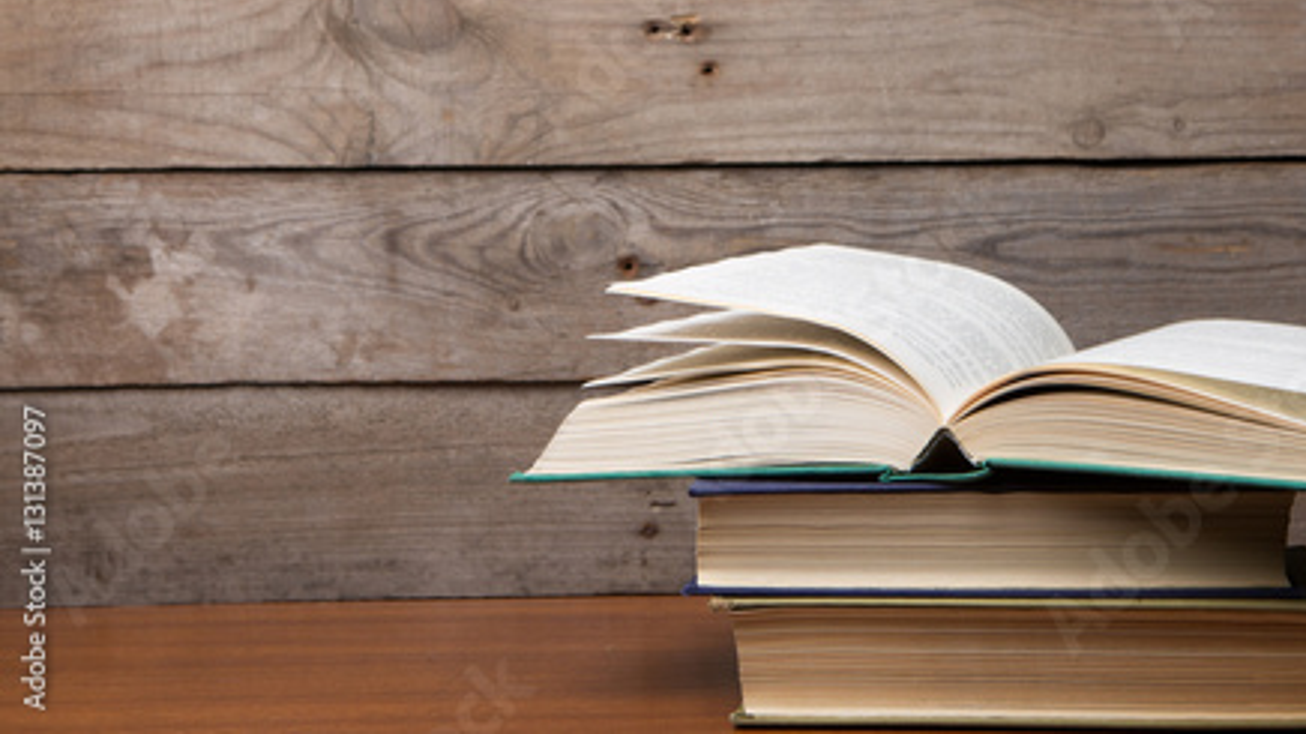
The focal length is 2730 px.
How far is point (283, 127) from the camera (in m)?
1.175
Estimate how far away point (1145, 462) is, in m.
0.862
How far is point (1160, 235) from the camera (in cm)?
117.3
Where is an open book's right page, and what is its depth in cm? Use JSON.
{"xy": [1250, 355], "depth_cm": 90.2}
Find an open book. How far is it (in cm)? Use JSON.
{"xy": [986, 387], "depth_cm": 88.6}
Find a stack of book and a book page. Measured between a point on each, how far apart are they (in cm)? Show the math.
Stack of book: pixel (1004, 498), depth ≈ 89.1 cm
Book page: pixel (885, 310), depth ≈ 93.3 cm
Difference across the image ≈ 6.9 cm
Depth difference = 93.3 − 89.1 = 4.2 cm
Total distance = √(difference across the image² + depth difference²) = √(6.9² + 4.2²) = 8.1 cm
